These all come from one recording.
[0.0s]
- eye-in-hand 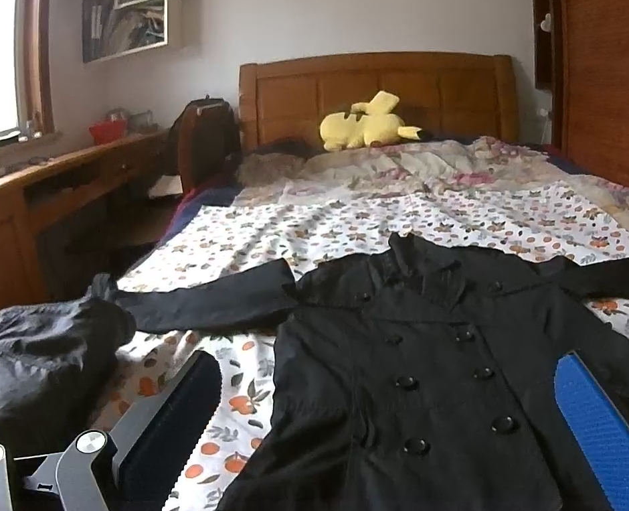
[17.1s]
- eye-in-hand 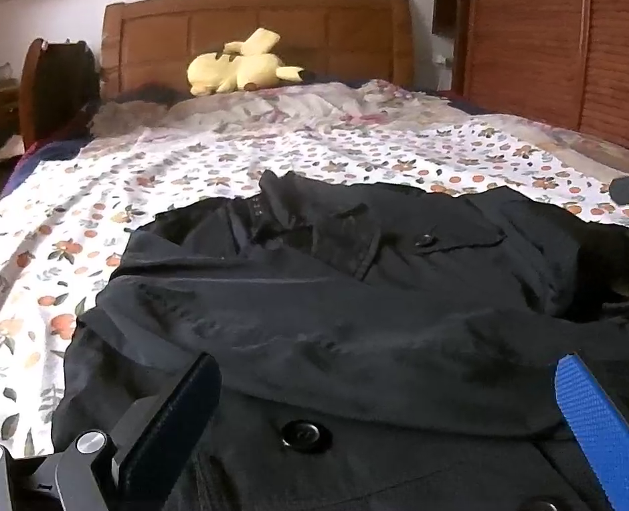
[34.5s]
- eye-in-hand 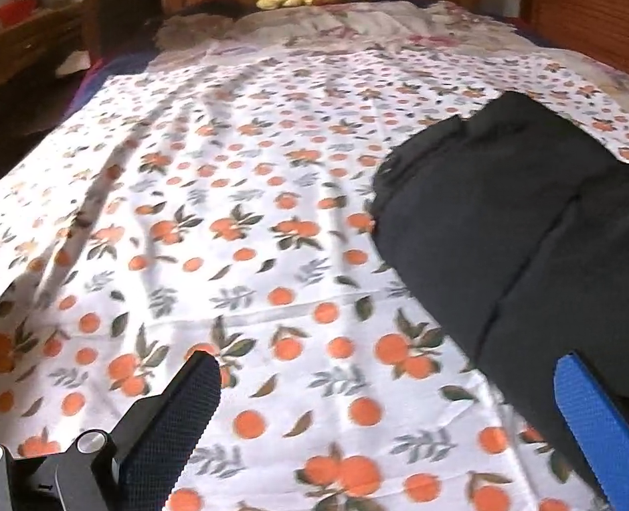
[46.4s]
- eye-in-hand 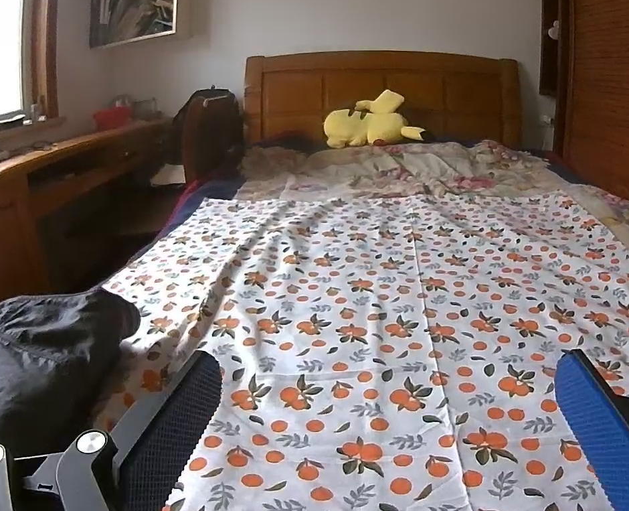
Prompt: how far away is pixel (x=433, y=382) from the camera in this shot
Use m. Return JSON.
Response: {"result_m": 0.50}

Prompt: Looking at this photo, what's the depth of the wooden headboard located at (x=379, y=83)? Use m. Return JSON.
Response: {"result_m": 2.00}

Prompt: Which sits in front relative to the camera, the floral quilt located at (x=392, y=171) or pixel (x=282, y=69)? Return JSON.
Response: {"result": "floral quilt located at (x=392, y=171)"}

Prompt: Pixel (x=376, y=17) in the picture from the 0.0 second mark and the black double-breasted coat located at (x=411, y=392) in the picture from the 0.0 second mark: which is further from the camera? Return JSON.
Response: {"result": "pixel (x=376, y=17) in the picture from the 0.0 second mark"}

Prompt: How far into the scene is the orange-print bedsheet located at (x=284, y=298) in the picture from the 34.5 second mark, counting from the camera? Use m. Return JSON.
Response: {"result_m": 0.33}

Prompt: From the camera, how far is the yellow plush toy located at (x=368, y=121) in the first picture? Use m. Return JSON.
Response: {"result_m": 1.89}

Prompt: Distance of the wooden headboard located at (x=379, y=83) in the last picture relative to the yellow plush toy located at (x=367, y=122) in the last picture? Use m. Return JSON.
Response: {"result_m": 0.29}

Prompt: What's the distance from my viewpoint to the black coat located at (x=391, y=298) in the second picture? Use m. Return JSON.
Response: {"result_m": 0.34}

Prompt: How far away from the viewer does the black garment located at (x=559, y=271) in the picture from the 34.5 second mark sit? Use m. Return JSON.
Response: {"result_m": 0.20}

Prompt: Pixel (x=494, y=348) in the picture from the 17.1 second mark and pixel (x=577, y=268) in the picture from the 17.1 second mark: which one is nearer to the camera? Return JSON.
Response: {"result": "pixel (x=494, y=348) in the picture from the 17.1 second mark"}

